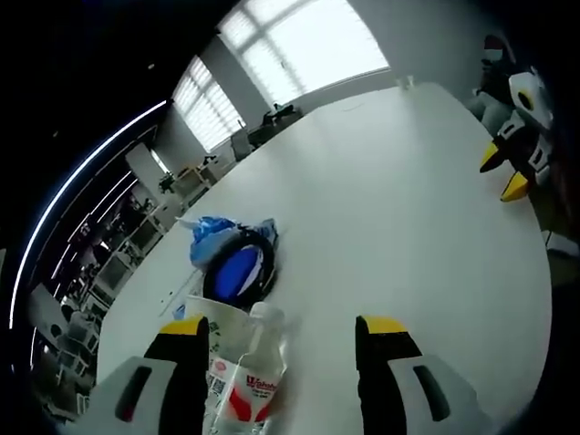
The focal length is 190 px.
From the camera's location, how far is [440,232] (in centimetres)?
17.3

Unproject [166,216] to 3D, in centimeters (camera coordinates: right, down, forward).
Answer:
(-193.5, -4.1, 258.5)

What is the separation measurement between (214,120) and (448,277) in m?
4.348

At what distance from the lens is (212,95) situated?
3021mm

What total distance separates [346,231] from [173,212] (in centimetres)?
306.8

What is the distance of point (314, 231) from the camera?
29.2 centimetres

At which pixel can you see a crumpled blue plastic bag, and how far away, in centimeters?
(213, 237), 32.4 centimeters

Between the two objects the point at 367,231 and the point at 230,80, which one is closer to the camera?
the point at 367,231

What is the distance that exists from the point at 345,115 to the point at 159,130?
6219 millimetres

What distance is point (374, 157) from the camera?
37.7cm

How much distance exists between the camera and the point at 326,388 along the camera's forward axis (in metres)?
0.115

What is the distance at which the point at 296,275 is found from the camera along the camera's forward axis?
0.240 meters

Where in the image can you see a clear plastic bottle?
[253, 381]

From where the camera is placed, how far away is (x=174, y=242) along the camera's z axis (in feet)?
2.095

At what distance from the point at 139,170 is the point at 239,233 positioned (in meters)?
5.831

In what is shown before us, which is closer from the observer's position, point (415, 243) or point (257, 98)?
point (415, 243)

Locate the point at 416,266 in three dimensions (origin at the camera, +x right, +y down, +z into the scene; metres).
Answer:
(0.131, 0.049, 0.164)

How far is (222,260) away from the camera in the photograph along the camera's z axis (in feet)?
1.044
